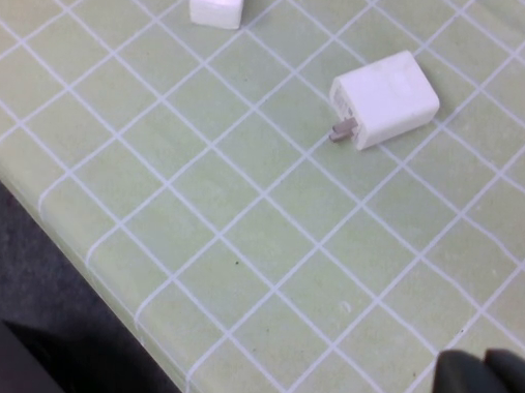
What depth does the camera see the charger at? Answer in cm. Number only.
38.6

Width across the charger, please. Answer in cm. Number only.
5.8

